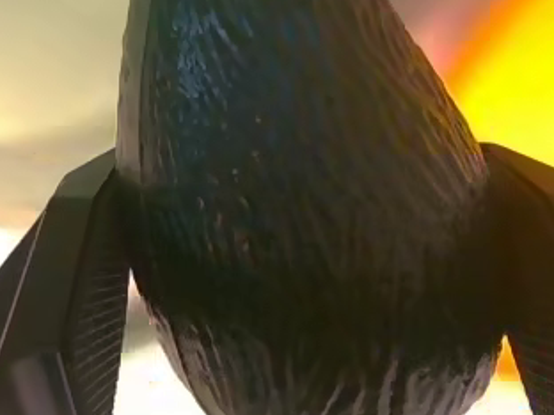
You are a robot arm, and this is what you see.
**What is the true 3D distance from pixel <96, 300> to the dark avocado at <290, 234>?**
around 2.7 cm

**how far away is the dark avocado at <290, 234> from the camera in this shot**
around 9.2 cm

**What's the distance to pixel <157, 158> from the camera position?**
around 9.6 cm

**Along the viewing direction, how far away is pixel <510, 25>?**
around 19.7 cm

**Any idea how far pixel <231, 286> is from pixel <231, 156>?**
around 1.8 cm

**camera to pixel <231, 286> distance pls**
around 9.6 cm

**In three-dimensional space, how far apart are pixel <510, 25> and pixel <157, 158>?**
around 13.8 cm

